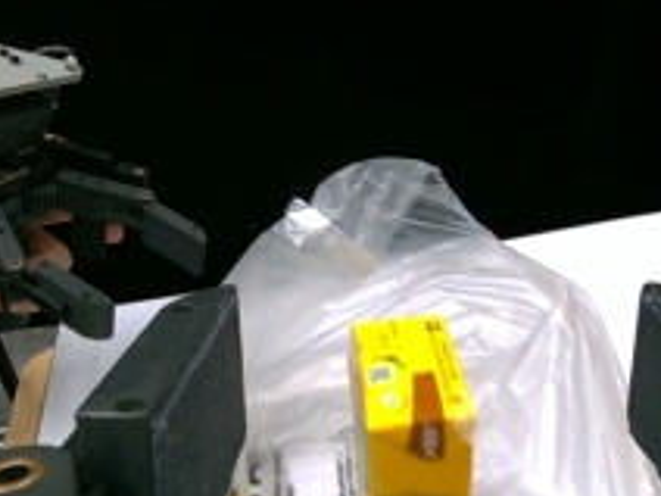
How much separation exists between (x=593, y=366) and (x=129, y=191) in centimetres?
24.4

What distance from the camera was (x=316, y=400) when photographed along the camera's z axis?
36.1cm

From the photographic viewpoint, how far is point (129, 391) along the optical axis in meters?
0.073

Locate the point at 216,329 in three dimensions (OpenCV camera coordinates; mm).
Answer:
(-15, 11, 90)

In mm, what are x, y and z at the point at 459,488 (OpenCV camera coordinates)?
(50, 93, 255)

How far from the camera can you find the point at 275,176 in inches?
45.19

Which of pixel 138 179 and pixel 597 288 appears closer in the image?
pixel 138 179

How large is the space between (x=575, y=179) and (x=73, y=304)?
120.8 centimetres

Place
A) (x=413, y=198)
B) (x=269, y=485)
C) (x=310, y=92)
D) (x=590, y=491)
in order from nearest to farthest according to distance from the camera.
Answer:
(x=590, y=491)
(x=413, y=198)
(x=269, y=485)
(x=310, y=92)

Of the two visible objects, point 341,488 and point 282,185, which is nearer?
point 341,488

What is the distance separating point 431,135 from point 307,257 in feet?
3.083

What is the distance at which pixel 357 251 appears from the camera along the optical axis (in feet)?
0.989

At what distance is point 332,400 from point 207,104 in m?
0.778

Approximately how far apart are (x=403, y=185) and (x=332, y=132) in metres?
0.849

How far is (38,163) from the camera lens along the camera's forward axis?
1.142 feet

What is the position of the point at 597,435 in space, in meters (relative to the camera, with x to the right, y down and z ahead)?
(0.092, 0.064, 0.223)

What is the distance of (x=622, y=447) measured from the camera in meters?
0.223

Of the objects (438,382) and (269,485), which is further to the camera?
(269,485)

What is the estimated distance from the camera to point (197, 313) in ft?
0.305

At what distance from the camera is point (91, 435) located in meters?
0.068

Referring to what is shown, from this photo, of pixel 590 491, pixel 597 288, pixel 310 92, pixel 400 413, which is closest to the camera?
pixel 590 491

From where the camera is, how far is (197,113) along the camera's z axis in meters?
1.060

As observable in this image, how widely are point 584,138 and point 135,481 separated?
1.343m
